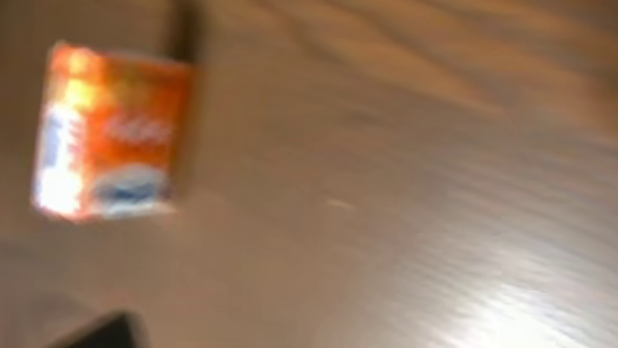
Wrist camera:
> From this vantage point, how far off is the spot at pixel (x=541, y=274)? Round it.
roughly 17 centimetres
> the depth at the spot at pixel (x=257, y=93)? Round it.
roughly 25 centimetres
> Note to self: check how much farther the spot at pixel (x=223, y=147) is from the camera than the spot at pixel (x=537, y=331). Round it.
roughly 9 centimetres
